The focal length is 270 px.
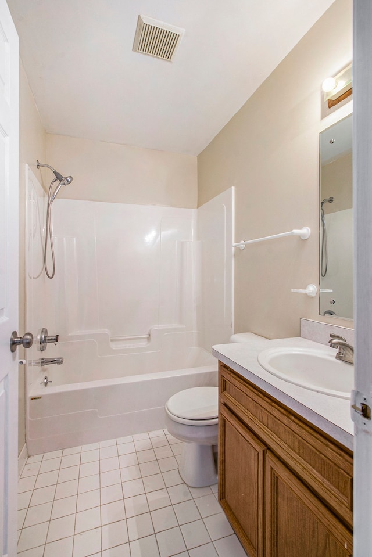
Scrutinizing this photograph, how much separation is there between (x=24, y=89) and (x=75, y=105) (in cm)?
38

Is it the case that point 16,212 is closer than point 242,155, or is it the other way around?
point 16,212

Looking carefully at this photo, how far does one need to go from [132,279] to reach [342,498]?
227 cm

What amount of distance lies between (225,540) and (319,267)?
1328mm

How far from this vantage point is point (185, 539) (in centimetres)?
120

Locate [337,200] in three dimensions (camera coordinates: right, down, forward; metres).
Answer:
(0.69, -0.36, 1.22)

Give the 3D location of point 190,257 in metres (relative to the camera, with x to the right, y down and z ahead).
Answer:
(0.05, -0.23, 2.84)

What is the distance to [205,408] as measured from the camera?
1570 mm

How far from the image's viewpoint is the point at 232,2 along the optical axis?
1228mm

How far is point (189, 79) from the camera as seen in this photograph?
1.73 metres

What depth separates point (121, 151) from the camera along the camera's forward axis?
103 inches

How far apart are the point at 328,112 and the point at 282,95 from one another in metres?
0.43

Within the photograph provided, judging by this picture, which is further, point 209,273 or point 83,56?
point 209,273

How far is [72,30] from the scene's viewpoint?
54.4 inches

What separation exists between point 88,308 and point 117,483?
55.9 inches

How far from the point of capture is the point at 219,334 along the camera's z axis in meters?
2.34

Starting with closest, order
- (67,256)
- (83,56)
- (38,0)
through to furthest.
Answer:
(38,0) → (83,56) → (67,256)

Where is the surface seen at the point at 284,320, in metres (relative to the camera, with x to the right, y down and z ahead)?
(0.57, 0.25, 1.56)

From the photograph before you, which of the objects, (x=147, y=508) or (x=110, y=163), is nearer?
(x=147, y=508)

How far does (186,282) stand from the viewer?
2.82m

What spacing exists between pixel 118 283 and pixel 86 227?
602mm

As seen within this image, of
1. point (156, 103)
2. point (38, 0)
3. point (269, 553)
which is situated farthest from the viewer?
point (156, 103)

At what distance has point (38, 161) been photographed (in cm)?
212
